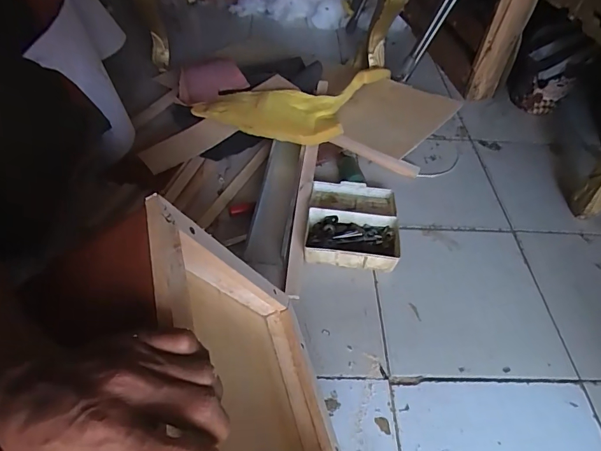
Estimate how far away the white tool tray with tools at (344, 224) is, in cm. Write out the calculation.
Edge pixels: (305, 232), (399, 232)
Actual span ≈ 18.2 cm
Span in pixels = 399 − 305 = 94 px
Focal length ≈ 400 px
Depth = focal length × actual span / span in pixels = 400 × 18.2 / 94 = 77.4 cm
